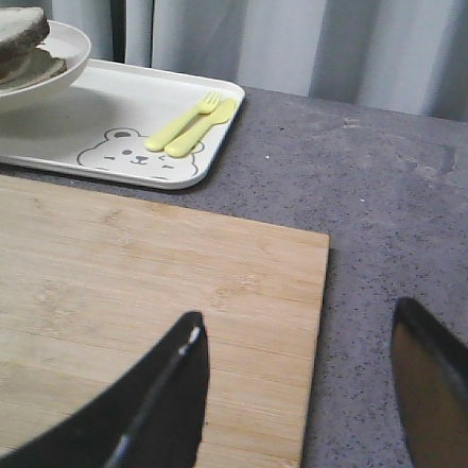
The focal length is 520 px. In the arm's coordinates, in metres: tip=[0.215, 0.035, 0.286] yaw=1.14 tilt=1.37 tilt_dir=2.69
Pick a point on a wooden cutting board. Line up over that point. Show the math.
Wooden cutting board: pixel (76, 277)
Going straight down, the gripper lands: below the picture
Error right in the picture ≈ -0.136 m
Error up in the picture ≈ 0.192 m
Picture right, in the arm's axes = (cos(yaw), sin(yaw)) = (cos(1.14), sin(1.14)) = (0.418, 0.909)
Picture up, in the arm's axes = (-sin(yaw), cos(yaw)) = (-0.909, 0.418)
Move = error right × picture right + error up × picture up = -0.136 × (0.418, 0.909) + 0.192 × (-0.909, 0.418) = (-0.231, -0.043) m
New position = tip + move = (0.215, 0.035) + (-0.231, -0.043) = (-0.016, -0.008) m
Distance to move = √((-0.231)² + (-0.043)²) = 0.235 m
Lined up already (within 0.02 m)? 0.235 ≥ 0.02, so no
